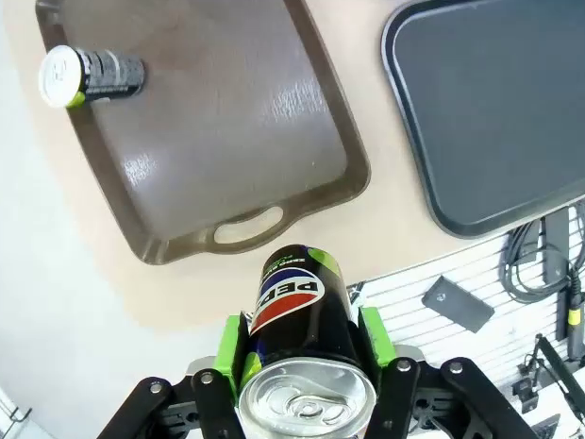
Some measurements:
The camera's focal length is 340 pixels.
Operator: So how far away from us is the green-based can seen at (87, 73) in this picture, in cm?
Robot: I'd estimate 22.3 cm.
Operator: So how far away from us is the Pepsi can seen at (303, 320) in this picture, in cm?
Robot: I'd estimate 14.4 cm.
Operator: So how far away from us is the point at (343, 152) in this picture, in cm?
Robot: I'd estimate 34.0 cm.
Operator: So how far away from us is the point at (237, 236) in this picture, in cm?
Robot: I'd estimate 37.8 cm.
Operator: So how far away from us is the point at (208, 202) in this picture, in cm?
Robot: I'd estimate 37.2 cm.
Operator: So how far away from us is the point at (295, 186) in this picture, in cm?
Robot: I'd estimate 35.8 cm.
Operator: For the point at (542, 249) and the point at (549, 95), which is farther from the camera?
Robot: The point at (542, 249) is farther.
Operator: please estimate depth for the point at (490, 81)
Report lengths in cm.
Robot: Looks like 29.8 cm.
